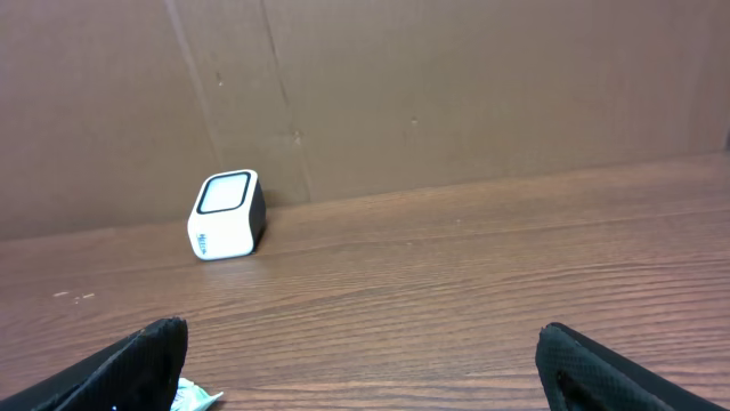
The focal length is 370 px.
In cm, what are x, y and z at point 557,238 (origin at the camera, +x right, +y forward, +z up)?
(23.3, 43.9, -4.0)

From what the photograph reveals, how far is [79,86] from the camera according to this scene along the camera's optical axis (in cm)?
60.6

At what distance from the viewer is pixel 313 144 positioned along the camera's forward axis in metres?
0.619

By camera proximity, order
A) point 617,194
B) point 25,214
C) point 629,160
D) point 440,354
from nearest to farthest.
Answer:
point 440,354 < point 617,194 < point 629,160 < point 25,214

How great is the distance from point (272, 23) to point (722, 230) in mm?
620

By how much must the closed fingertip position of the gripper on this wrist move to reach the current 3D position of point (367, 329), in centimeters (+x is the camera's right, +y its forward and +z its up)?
(0.6, 26.1, -8.6)

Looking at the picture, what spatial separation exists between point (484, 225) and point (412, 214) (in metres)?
0.109

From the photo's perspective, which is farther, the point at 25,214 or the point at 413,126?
the point at 25,214

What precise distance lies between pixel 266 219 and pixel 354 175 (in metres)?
0.167

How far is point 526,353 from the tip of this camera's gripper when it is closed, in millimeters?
261

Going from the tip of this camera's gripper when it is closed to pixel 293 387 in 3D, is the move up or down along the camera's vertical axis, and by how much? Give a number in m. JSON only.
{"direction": "down", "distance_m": 0.119}

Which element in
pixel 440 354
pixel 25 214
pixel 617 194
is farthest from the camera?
pixel 25 214

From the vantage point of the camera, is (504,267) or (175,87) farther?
(175,87)

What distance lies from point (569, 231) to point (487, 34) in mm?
297

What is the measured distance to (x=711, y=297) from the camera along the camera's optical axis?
1.050 feet

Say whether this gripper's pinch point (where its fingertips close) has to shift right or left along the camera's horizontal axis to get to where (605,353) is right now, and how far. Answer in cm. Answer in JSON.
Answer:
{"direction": "right", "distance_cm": 4.9}

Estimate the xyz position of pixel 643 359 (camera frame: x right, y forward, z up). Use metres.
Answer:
(0.214, 0.278, -0.117)

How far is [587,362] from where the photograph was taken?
0.074m

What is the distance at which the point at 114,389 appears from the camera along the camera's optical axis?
0.070 meters

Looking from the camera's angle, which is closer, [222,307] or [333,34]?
[222,307]

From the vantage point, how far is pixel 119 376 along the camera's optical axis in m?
0.071

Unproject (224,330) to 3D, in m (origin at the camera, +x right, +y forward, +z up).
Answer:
(-0.145, 0.389, -0.133)

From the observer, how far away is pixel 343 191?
65.1 centimetres

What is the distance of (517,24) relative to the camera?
521 mm

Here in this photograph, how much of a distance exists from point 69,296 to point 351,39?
1.764ft

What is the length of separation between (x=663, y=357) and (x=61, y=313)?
2.105 feet

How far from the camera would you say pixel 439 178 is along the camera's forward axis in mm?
628
